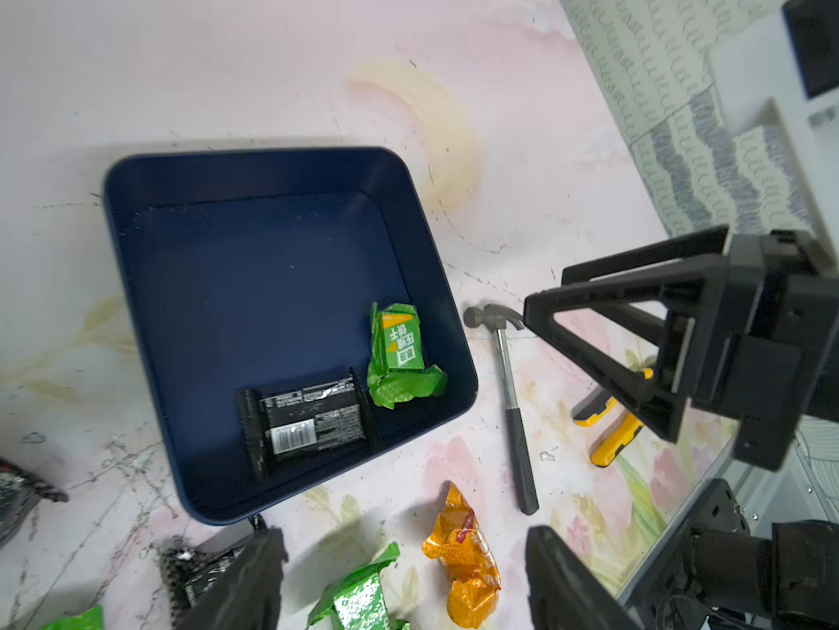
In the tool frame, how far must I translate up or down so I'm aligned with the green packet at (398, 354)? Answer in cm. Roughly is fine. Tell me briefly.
Move the gripper 5 cm down.
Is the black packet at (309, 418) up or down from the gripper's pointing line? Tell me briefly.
Move the gripper down.
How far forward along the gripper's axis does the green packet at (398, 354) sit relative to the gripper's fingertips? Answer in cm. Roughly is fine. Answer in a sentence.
Along where the gripper points, the separation between its tips and the green packet at (398, 354) is 18 cm.
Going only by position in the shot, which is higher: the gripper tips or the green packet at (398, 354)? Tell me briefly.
The green packet at (398, 354) is higher in the shot.
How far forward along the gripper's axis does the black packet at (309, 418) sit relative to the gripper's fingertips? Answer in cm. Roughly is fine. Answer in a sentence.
Along where the gripper points, the separation between its tips and the black packet at (309, 418) is 13 cm.
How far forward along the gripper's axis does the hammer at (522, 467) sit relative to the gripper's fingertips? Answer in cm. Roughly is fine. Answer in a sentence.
Along where the gripper points, the separation between its tips and the hammer at (522, 467) is 18 cm.
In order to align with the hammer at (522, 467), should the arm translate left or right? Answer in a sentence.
The side of the gripper that the hammer at (522, 467) is on is the right.
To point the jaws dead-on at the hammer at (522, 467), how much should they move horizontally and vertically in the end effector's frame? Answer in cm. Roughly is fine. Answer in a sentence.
Move the gripper 10 cm to the right and 15 cm down.
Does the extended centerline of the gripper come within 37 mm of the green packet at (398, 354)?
no
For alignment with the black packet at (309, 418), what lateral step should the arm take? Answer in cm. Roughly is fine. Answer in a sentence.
The arm's lateral step to align the jaws with the black packet at (309, 418) is 6 cm to the left.
